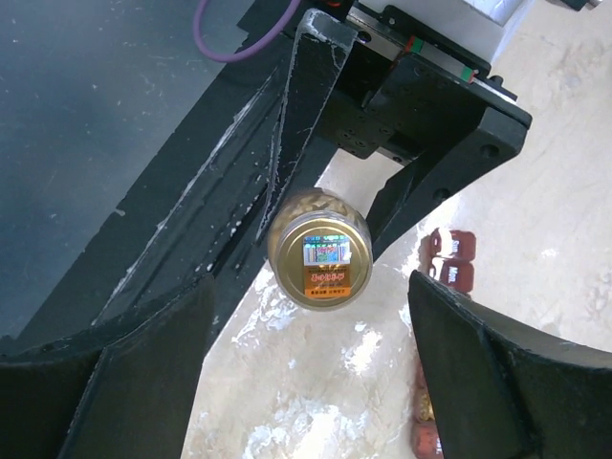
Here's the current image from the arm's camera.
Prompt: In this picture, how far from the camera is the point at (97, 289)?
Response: 346 millimetres

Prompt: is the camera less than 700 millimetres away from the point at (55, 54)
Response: Yes

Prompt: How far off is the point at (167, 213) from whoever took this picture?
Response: 361 millimetres

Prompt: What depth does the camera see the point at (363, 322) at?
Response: 351 millimetres

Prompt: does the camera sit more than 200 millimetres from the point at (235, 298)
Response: Yes

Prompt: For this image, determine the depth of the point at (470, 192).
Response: 380 millimetres

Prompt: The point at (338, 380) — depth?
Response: 340 millimetres

